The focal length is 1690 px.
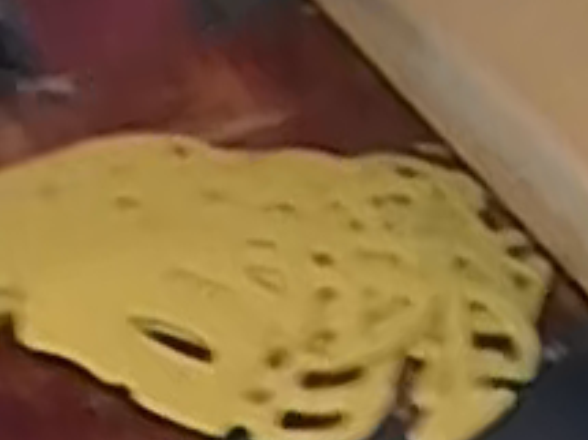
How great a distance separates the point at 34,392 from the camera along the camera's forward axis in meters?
0.768

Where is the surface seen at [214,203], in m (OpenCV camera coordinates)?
(-0.039, -0.008, 0.838)

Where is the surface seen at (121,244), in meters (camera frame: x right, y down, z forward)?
(-0.082, 0.012, 0.816)

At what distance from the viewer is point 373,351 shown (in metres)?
0.769

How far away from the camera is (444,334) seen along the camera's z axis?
774mm

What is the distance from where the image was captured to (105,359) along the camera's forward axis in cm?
76.8

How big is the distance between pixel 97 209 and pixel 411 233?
0.507 ft

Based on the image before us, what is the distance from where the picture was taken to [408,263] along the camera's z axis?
80.3 cm

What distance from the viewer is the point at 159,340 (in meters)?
0.774

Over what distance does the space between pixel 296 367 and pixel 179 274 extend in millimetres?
74

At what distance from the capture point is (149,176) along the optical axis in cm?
87.1

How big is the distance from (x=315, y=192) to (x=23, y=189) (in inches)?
5.80

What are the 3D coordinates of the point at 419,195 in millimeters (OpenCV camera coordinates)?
(64, -12, 851)

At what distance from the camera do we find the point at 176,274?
79.2cm

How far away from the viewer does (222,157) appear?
0.891 meters

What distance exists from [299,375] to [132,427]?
7.8 centimetres

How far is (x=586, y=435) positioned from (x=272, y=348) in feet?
0.496

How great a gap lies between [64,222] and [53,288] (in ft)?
0.171
